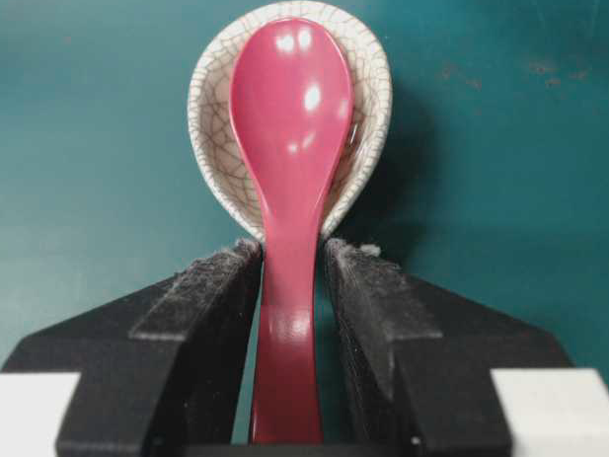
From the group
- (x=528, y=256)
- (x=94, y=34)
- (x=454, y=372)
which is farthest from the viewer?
(x=94, y=34)

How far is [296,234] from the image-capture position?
0.18 meters

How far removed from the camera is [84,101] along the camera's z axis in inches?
9.47

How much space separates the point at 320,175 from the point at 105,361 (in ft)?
0.36

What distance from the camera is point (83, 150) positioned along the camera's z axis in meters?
0.23

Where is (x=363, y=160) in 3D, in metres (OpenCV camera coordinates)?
(0.017, -0.020, 0.186)

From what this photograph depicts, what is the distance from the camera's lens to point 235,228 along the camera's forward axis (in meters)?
0.21

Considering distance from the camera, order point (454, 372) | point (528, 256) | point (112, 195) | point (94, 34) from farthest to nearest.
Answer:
point (94, 34), point (112, 195), point (528, 256), point (454, 372)

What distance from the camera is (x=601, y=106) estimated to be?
0.21 metres

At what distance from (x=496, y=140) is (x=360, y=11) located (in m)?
0.07

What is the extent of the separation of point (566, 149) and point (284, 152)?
0.09 meters

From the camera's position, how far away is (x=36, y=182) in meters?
0.23

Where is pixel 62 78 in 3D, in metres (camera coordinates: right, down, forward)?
(-0.093, -0.058, 0.247)

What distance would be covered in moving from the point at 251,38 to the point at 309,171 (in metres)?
0.05

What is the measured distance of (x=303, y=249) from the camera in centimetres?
17.5

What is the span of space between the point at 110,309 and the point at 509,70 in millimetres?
168

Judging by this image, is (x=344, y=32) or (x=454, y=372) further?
(x=344, y=32)

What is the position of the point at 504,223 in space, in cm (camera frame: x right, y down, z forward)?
(6.1, -0.1, 19.4)

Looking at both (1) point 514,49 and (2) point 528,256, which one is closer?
(2) point 528,256

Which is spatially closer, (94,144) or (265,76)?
(265,76)

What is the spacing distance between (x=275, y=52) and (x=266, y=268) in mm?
70

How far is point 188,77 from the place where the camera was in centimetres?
23.9

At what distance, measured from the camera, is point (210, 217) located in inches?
8.22
